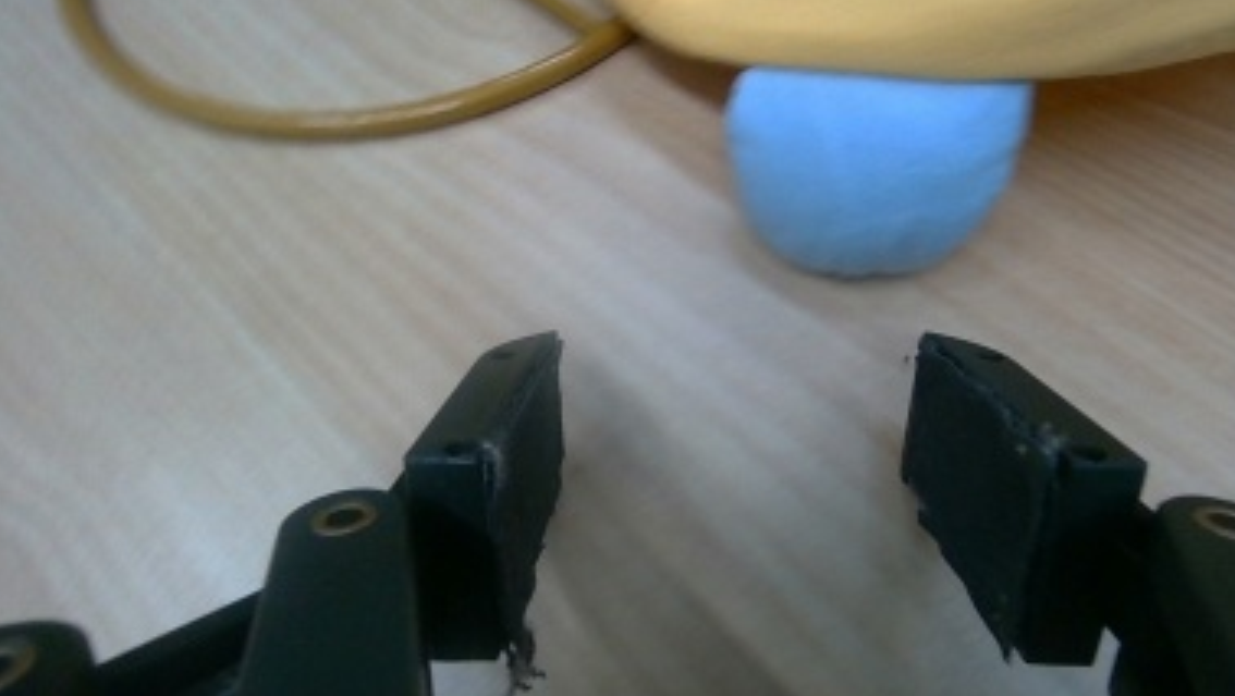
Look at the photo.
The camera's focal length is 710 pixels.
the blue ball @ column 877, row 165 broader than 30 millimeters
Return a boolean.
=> true
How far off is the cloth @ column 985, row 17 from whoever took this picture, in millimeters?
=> Estimated at 99 millimeters.
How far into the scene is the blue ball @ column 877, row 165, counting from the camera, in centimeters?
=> It's 10.8 centimeters away.
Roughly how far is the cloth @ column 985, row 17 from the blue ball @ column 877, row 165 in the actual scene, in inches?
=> Looks like 0.9 inches.
